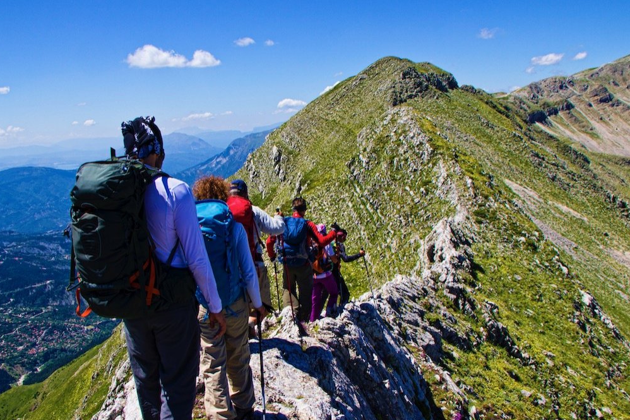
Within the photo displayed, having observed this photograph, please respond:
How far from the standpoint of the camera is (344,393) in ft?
29.1

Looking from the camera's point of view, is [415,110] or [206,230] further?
[415,110]

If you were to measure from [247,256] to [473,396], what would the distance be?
12.6 metres

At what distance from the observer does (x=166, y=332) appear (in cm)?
501

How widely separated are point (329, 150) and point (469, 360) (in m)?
50.4

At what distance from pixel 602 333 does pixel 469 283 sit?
886 cm

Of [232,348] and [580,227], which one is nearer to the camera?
[232,348]

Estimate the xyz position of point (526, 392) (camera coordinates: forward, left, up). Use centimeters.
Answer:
(1642, -893, -769)

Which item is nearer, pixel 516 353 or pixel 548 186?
pixel 516 353

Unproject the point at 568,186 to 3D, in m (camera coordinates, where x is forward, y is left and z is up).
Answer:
(59.28, -37.76, 3.46)

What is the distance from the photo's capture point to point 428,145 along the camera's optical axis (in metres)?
38.8

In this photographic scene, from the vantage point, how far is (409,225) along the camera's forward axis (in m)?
33.5

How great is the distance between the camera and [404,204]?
3621cm

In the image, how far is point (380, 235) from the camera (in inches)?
1428

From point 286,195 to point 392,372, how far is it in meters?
55.3

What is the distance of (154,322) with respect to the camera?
16.2 feet

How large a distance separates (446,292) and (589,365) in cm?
831

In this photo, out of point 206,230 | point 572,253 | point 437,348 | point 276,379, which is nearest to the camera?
point 206,230

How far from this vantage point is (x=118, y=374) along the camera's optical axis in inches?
1358

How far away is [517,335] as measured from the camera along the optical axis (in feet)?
66.8

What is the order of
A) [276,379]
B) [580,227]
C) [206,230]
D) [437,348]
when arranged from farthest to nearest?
[580,227], [437,348], [276,379], [206,230]

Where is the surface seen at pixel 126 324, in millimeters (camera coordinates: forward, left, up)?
(5062, 2354, -1432)

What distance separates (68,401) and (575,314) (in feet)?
267
